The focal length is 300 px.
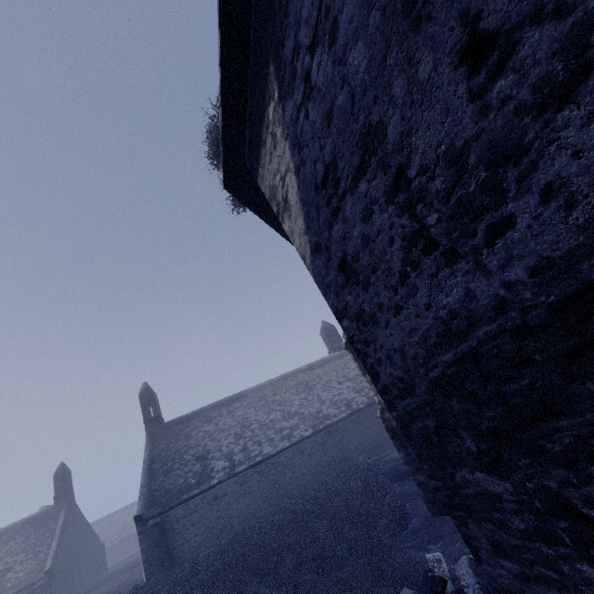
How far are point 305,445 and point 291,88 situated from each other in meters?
21.6

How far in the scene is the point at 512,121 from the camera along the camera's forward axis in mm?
1719

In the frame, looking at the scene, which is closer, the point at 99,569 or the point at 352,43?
the point at 352,43

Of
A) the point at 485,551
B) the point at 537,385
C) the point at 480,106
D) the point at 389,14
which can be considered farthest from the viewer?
the point at 485,551

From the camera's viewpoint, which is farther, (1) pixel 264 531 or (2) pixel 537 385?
(1) pixel 264 531

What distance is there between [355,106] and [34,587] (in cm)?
4200

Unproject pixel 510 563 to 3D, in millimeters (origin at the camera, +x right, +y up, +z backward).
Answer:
(1905, -2376, -2645)

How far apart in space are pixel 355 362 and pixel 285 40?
639 centimetres

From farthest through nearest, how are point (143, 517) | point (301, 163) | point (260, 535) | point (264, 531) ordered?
point (143, 517) → point (264, 531) → point (260, 535) → point (301, 163)

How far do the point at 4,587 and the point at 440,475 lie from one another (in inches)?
1668

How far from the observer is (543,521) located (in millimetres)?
2254

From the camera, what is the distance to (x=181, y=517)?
57.7ft

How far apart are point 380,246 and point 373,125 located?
109 centimetres

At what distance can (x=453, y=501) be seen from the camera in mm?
3107

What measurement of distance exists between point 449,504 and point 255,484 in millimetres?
19240

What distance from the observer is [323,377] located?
28188mm

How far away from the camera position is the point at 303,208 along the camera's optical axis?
4.25m

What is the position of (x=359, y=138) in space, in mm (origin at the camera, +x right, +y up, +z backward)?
(602, 1521, -2855)

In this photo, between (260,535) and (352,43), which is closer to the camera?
(352,43)

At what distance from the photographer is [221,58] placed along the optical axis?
13.0 ft

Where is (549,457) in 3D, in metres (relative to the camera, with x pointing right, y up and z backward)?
(1.77, -1.12, -2.08)

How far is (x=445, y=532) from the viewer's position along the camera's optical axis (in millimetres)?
5445

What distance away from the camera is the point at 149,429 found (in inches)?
961
